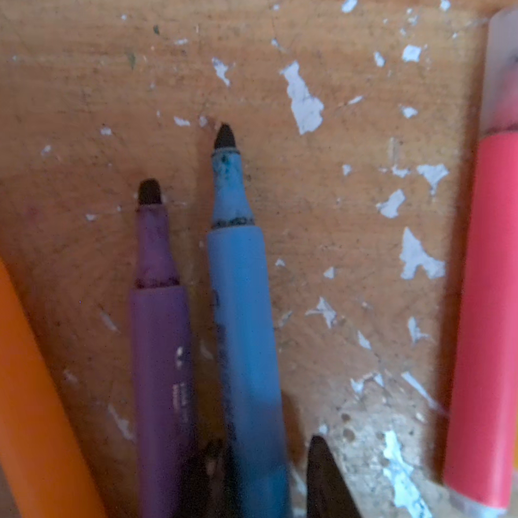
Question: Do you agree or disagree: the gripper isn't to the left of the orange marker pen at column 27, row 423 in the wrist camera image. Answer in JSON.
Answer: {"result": "agree"}

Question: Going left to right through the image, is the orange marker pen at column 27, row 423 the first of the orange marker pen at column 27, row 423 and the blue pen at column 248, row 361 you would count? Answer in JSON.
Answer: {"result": "yes"}

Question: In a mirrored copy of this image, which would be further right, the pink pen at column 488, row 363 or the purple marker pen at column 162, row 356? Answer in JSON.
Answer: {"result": "the purple marker pen"}

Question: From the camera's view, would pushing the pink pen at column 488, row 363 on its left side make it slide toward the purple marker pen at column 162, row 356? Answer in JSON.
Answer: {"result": "no"}

